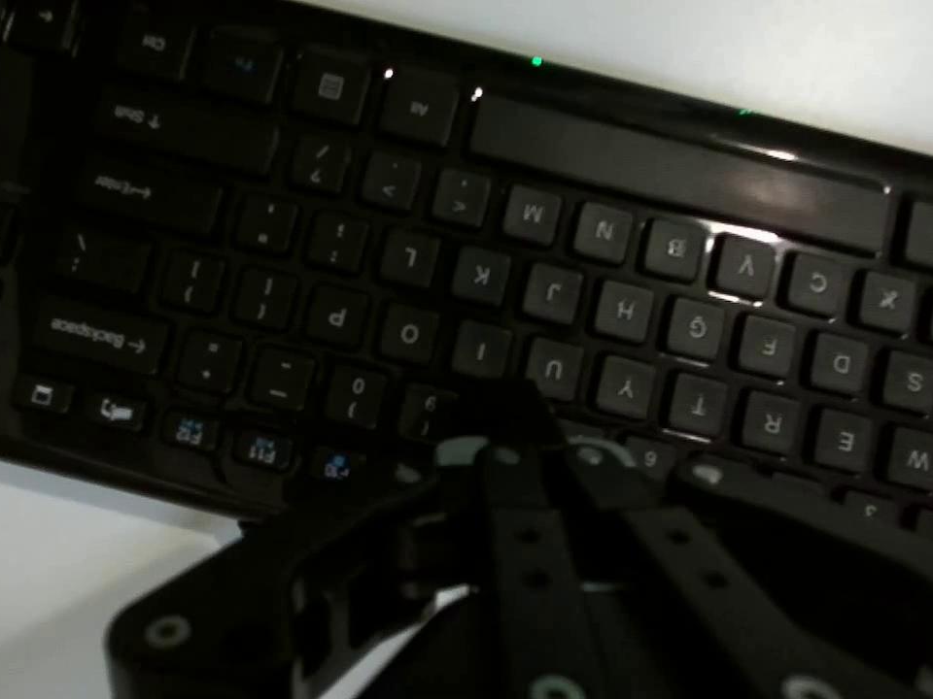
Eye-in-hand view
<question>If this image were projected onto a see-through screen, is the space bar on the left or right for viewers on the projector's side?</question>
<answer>Right.</answer>
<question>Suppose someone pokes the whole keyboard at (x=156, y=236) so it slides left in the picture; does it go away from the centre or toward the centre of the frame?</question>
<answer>Away from the centre.</answer>
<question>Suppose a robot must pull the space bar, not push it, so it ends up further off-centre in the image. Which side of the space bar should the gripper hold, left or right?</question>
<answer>Right.</answer>
